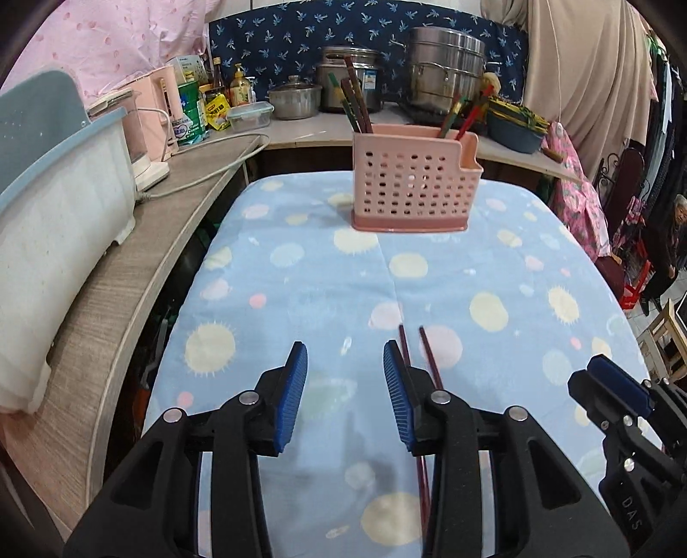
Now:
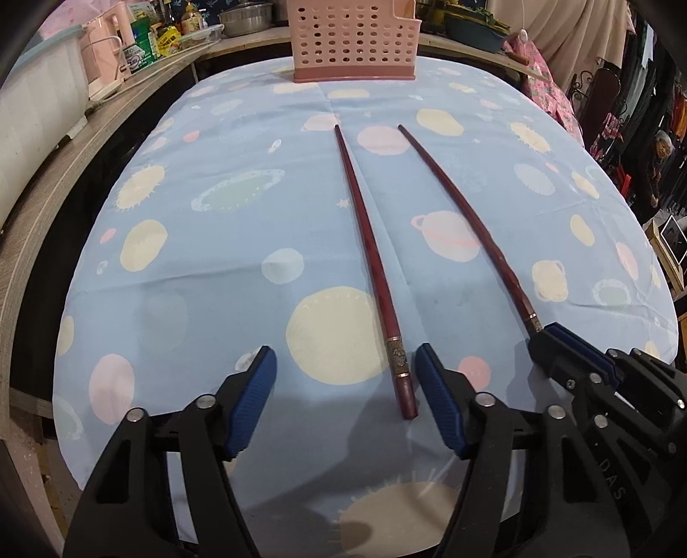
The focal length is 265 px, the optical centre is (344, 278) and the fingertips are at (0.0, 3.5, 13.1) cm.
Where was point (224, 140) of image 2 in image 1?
[293, 318]
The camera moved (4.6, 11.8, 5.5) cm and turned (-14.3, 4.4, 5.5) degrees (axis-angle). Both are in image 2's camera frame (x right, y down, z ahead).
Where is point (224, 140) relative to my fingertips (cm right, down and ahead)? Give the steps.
Match in image 1: (293, 318)
Lens distortion: too large to triangulate
Estimated depth: about 21.7 cm
Right of the camera: about -11.9 cm
Down from the camera: about -13.6 cm
Offset = (right, down, depth) - fingertips = (-11.9, -13.6, 21.7) - (0.0, 3.5, 13.1) = (-11.9, -17.1, 8.6) cm
Between the fingers? no
